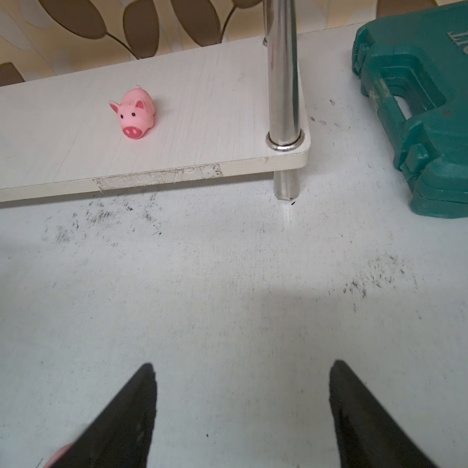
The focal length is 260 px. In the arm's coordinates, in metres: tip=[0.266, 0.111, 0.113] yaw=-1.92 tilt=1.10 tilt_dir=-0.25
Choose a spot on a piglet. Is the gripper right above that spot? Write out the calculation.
Piglet: at (136, 113)
Spot straight below the gripper: (267, 406)
Gap right in the picture: about -0.103 m
Gap up in the picture: about 0.214 m
Picture right, in the arm's axes = (cos(yaw), sin(yaw)) = (cos(-1.92), sin(-1.92)) = (-0.342, -0.940)
Picture up, in the arm's axes = (-sin(yaw), cos(yaw)) = (0.940, -0.342)
Move = gap right * picture right + gap up * picture up = -0.103 * (-0.342, -0.940) + 0.214 * (0.940, -0.342) = (0.236, 0.024) m
New position = tip + move = (0.266, 0.111) + (0.236, 0.024) = (0.502, 0.135) m
Distance to move = sqrt(0.236^2 + 0.024^2) = 0.237 m
Lined up (within 0.02 m)? 0.237 >= 0.02, so no
